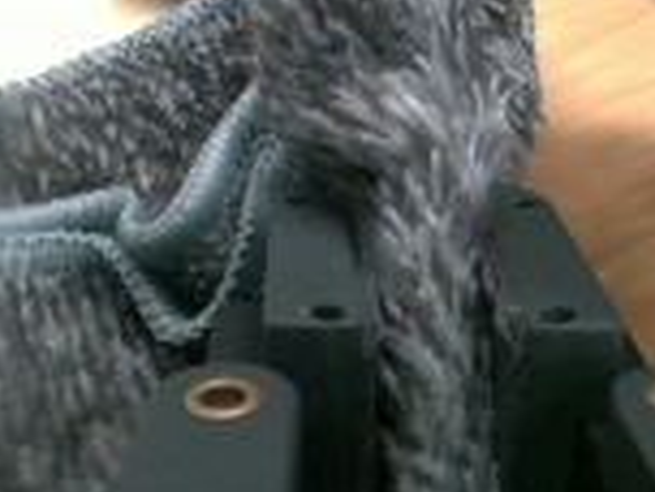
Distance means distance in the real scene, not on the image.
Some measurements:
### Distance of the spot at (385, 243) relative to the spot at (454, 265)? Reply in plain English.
7 mm

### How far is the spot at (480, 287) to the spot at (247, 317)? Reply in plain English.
Around 25 mm, point to point.

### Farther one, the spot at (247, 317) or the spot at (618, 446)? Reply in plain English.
The spot at (247, 317) lies farther out.

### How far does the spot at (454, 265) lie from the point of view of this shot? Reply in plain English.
Looks like 96 mm.

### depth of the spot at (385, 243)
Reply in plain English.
Around 97 mm.

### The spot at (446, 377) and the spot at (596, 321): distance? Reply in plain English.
I'd say 15 mm.

